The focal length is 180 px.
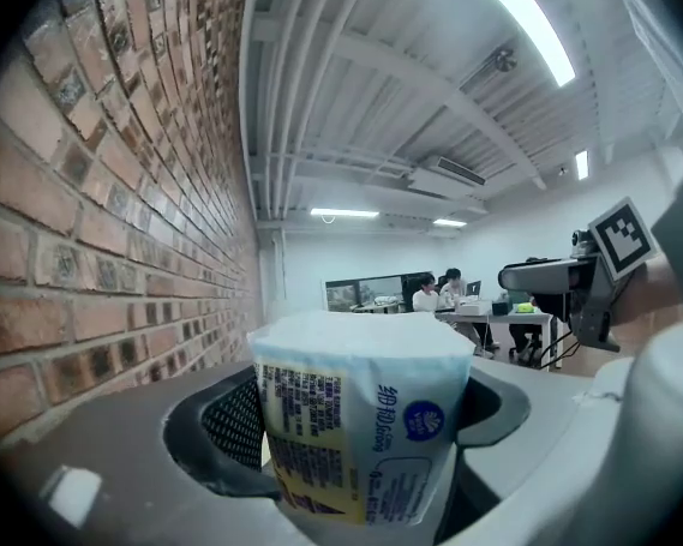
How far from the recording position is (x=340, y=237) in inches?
168.20

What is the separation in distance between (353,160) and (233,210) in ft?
5.648

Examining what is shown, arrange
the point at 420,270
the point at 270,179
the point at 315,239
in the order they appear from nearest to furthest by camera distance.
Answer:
the point at 270,179 < the point at 315,239 < the point at 420,270

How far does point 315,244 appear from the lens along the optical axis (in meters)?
4.041

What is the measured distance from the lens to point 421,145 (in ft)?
6.211

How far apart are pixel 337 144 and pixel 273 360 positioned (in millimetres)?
2463

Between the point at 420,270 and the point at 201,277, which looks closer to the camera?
the point at 201,277

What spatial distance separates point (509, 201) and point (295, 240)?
15.694 feet

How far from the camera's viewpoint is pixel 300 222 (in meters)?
3.387

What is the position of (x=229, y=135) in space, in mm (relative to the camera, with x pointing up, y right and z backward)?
(790, -658, -795)

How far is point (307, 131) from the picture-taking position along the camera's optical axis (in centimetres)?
171.5

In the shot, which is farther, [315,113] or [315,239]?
[315,239]

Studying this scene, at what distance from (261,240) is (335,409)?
3.978 metres

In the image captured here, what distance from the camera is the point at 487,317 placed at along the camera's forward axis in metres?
1.142

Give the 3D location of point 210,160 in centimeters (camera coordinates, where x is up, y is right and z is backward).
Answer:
(46.3, -55.2, -58.6)

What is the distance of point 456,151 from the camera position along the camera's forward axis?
6.325 feet

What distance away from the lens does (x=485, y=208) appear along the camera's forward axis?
10.820 feet
